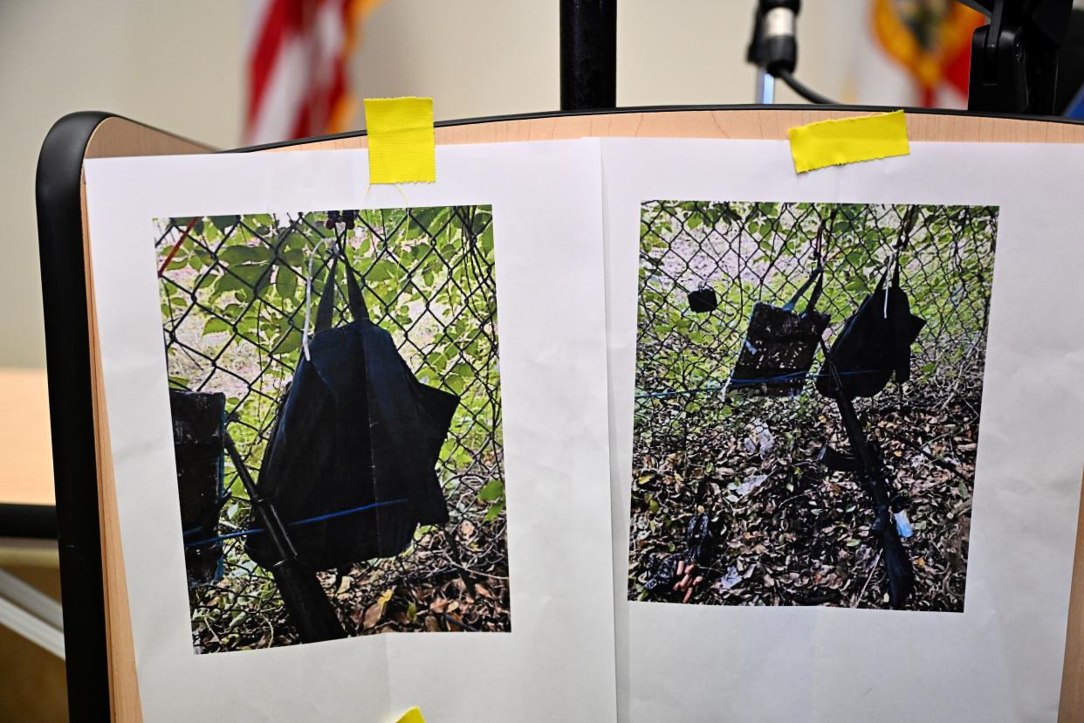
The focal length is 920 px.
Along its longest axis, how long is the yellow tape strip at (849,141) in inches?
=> Approx. 1.9 inches.
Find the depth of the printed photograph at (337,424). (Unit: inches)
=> Approx. 15.4 inches.
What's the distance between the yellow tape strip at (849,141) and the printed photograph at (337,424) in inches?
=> Approx. 9.6 inches.
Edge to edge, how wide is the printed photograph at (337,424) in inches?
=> Approx. 5.4 inches.
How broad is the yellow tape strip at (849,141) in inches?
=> Approx. 0.7 inches.
